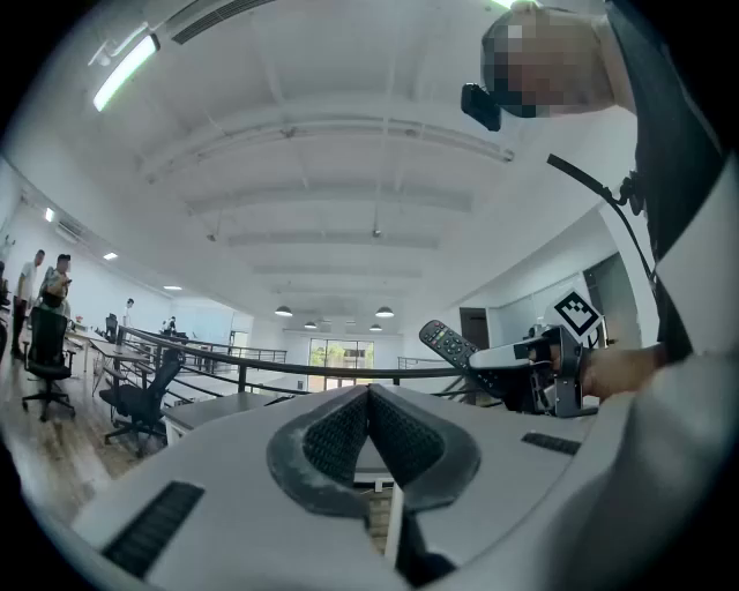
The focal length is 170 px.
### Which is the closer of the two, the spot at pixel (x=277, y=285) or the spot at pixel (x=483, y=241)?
the spot at pixel (x=483, y=241)

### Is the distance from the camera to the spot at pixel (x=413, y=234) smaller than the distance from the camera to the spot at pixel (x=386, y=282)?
yes

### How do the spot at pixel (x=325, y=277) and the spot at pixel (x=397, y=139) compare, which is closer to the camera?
the spot at pixel (x=397, y=139)

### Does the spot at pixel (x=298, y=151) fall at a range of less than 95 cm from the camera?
no

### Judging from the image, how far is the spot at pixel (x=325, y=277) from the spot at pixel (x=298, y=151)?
approximately 459 cm

